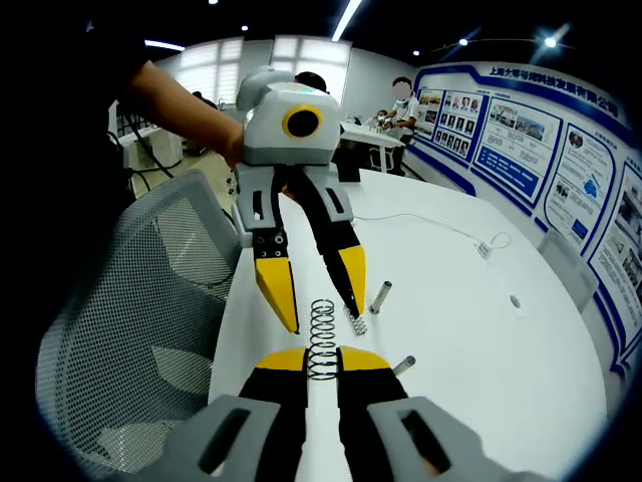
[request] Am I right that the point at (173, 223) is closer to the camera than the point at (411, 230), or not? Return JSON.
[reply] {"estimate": true}
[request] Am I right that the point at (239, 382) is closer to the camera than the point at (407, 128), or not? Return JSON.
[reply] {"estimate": true}
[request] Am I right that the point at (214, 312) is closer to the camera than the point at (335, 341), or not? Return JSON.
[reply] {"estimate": false}
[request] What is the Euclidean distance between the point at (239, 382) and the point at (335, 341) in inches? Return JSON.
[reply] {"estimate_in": 5}
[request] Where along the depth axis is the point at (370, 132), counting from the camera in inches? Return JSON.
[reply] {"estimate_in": 91}
